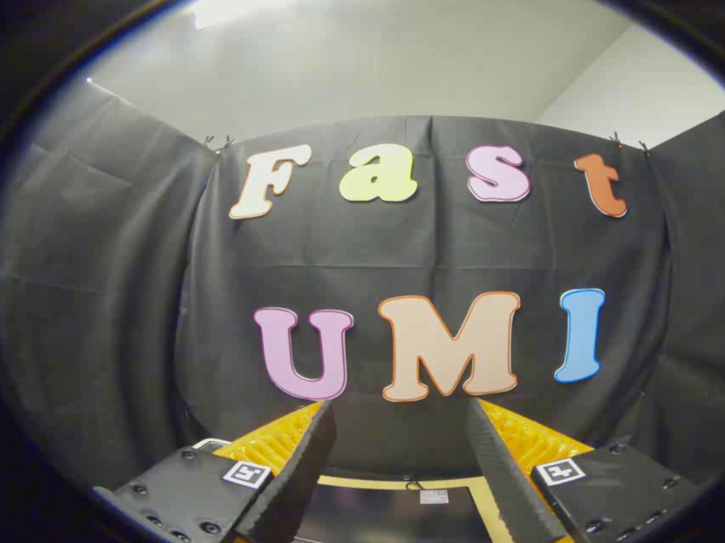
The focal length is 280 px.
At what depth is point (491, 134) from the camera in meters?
0.817

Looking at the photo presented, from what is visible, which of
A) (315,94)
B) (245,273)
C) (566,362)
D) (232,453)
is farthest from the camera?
(315,94)

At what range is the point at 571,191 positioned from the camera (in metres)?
0.710

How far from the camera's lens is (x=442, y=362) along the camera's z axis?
2.136 feet

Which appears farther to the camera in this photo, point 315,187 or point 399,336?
point 315,187

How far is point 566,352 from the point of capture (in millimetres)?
596

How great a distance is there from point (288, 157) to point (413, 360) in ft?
2.934

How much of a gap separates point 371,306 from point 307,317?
0.597ft

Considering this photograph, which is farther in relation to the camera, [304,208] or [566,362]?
[304,208]

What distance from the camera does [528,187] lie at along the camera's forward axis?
0.744 metres

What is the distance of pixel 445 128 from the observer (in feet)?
2.783

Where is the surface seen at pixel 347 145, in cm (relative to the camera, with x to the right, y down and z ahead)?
(-7.0, -50.8, 89.5)

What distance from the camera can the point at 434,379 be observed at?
25.48 inches

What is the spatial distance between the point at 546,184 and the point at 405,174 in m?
0.470

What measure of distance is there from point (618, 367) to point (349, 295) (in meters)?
0.875

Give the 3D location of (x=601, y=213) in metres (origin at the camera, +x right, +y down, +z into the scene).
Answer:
(0.788, -0.257, 0.672)

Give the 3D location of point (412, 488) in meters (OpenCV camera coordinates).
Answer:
(0.108, 0.696, 0.545)

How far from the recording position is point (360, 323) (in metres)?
0.721

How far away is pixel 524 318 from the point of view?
643 millimetres

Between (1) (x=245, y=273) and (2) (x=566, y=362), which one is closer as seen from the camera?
(2) (x=566, y=362)

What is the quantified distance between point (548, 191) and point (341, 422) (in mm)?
1034

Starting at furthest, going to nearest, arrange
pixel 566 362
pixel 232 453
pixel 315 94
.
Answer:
pixel 315 94, pixel 566 362, pixel 232 453

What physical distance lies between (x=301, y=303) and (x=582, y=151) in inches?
47.64
